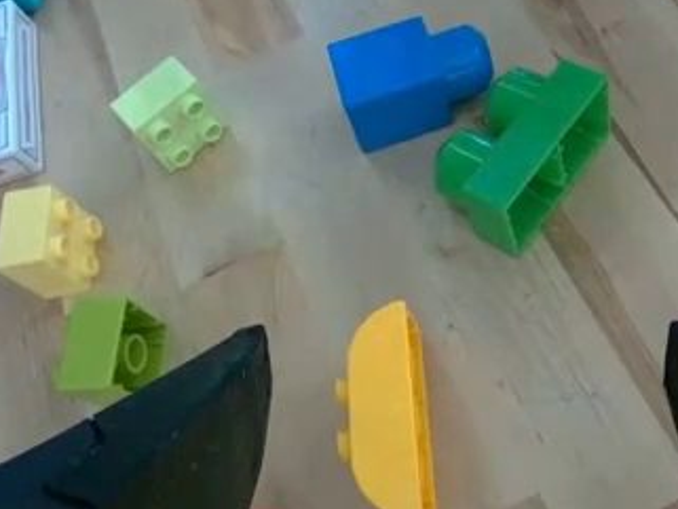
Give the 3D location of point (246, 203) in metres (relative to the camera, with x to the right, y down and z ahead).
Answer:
(-0.036, -0.020, 0.282)

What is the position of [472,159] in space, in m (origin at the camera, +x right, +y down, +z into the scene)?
(0.046, -0.032, 0.231)

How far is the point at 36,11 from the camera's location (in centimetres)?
36.4

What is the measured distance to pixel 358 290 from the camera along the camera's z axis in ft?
0.831

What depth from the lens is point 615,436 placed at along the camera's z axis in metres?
0.208

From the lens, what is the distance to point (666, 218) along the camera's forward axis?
23.2cm

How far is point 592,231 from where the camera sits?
23.8 cm

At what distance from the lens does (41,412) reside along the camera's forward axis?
26.7 cm

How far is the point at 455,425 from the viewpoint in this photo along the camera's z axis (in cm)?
22.4

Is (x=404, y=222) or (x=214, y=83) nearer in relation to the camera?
(x=404, y=222)

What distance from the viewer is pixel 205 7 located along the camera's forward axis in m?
0.336

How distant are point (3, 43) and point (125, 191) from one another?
98 mm

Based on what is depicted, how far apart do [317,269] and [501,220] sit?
7.4cm

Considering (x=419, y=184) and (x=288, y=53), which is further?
(x=288, y=53)

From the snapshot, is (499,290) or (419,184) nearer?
(499,290)

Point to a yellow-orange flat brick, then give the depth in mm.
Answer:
[385, 410], 200 mm

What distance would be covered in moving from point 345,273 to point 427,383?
5.2 centimetres

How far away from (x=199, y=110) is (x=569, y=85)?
0.470 ft
